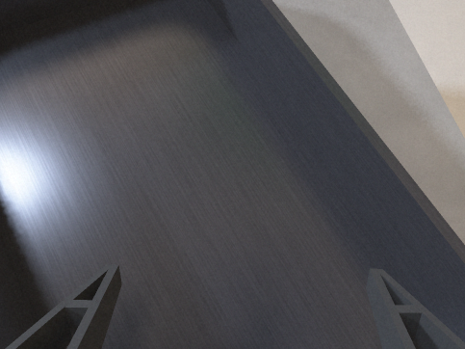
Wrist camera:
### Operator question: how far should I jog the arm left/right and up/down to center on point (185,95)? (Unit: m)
Approximately 0.040 meters left and 0.014 meters up.

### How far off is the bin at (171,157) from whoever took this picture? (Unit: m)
Depth: 0.231 meters.

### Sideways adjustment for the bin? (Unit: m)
Around 0.045 meters left.

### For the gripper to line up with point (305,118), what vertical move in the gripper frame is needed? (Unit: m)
0.004 meters up in the wrist view.

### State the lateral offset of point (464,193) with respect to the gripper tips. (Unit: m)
Best guess: 0.146 meters right.

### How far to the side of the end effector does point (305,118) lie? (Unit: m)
0.037 meters right or so.

